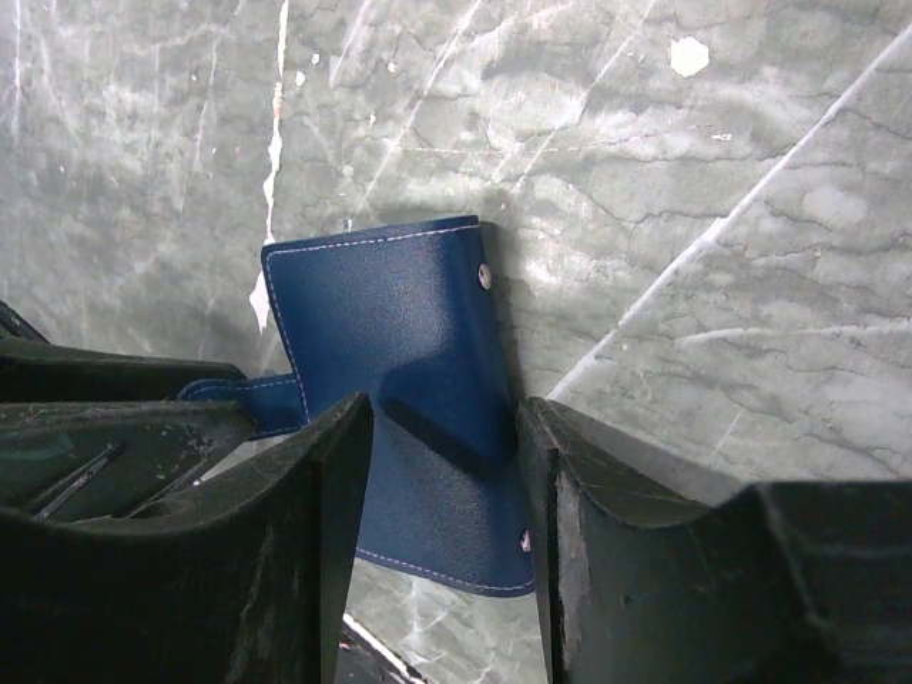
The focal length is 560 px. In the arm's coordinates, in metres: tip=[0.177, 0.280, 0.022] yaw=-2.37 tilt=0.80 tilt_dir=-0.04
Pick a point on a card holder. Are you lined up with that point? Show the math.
Card holder: at (415, 344)
Going straight down, the gripper lands at: (455, 401)
Error right in the picture ≈ -0.008 m
Error up in the picture ≈ 0.016 m
Picture right, in the arm's axes = (cos(yaw), sin(yaw)) = (cos(-2.37), sin(-2.37)) = (-0.717, -0.697)
Picture up, in the arm's axes = (-sin(yaw), cos(yaw)) = (0.697, -0.717)
Move = error right × picture right + error up × picture up = -0.008 × (-0.717, -0.697) + 0.016 × (0.697, -0.717) = (0.017, -0.006) m
Goal = tip + move = (0.177, 0.280) + (0.017, -0.006) = (0.194, 0.274) m
Length of the move = √(0.017² + (-0.006)²) = 0.018 m
Lined up (within 0.02 m)? 0.018 < 0.02, so yes
